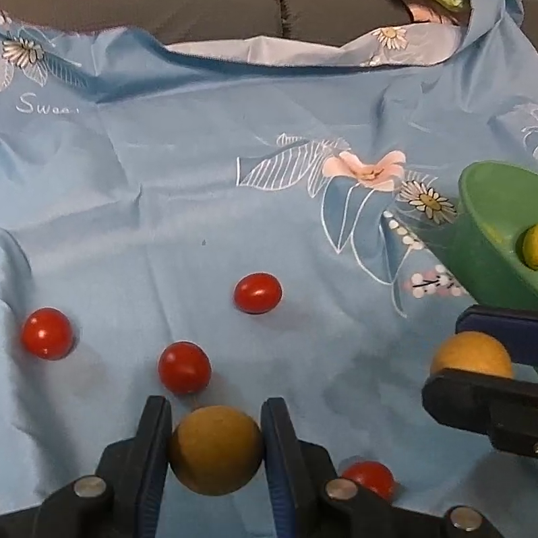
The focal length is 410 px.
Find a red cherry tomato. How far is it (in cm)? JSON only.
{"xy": [184, 369], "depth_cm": 21.7}
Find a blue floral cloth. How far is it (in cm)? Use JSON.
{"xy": [112, 176], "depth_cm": 31.8}
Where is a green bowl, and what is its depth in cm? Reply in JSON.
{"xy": [502, 198], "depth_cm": 30.6}
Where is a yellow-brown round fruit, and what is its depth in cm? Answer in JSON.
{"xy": [214, 454], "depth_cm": 10.1}
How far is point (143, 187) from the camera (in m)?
0.305
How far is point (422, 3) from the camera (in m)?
0.566
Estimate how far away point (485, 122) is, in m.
0.570
